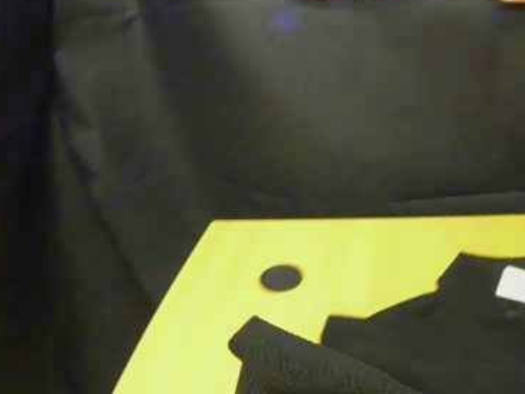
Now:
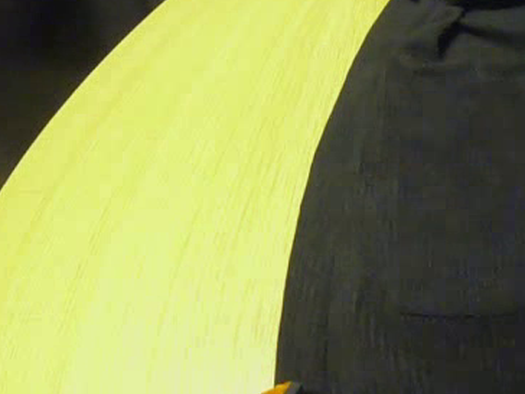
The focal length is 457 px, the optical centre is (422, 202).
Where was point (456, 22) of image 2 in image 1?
out of view
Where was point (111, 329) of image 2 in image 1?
out of view
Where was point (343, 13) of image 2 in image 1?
out of view
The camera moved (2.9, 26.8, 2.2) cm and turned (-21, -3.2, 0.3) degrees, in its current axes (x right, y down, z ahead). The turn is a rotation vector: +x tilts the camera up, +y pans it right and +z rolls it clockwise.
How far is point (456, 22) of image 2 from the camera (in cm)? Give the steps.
Same point in image 1: out of view, so can't triangulate
Depth ≈ 27.4 cm
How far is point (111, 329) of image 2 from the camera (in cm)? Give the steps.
Same point in image 1: out of view, so can't triangulate
Depth ≈ 15.2 cm
